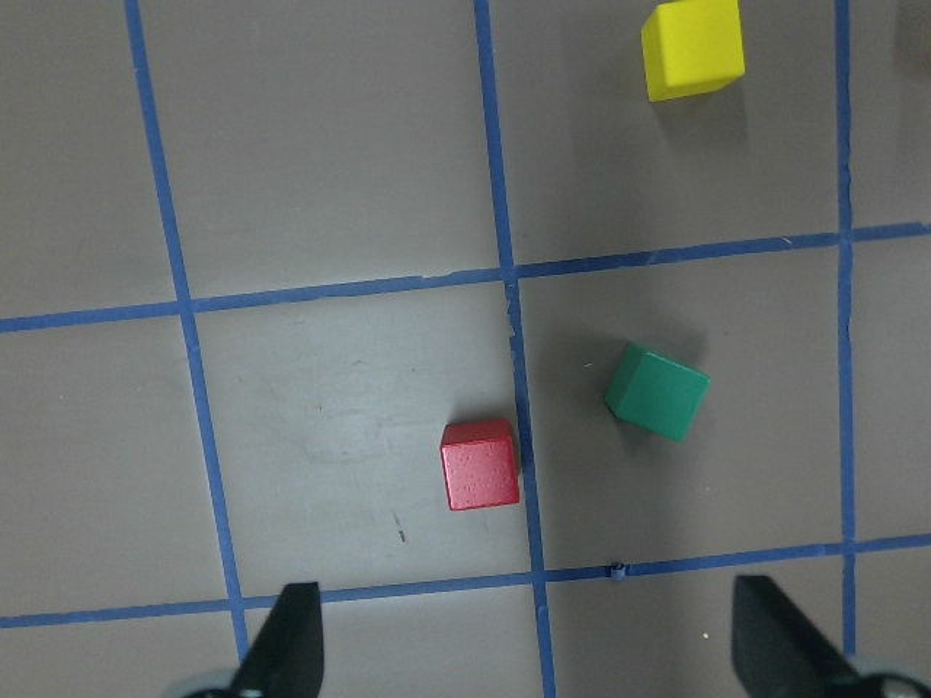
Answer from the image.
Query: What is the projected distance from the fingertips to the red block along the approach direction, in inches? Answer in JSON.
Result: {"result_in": 11.6}
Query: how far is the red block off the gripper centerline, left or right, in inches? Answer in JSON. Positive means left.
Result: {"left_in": 0.3}
